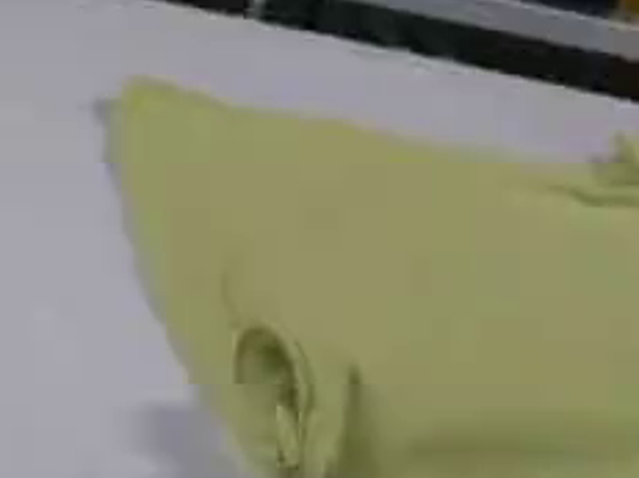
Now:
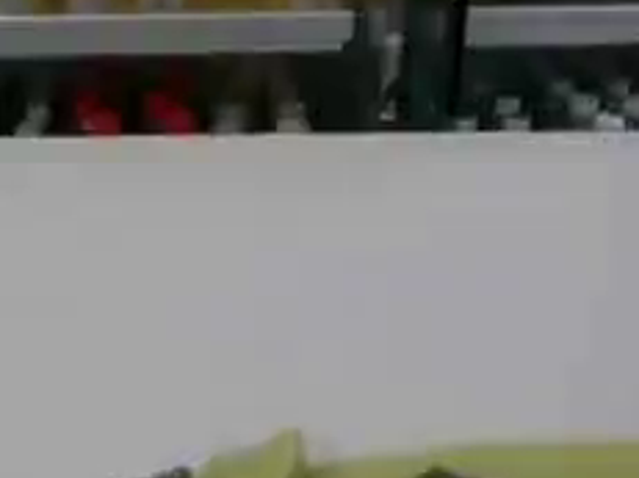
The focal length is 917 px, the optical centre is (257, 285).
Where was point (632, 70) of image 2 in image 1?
[457, 46]
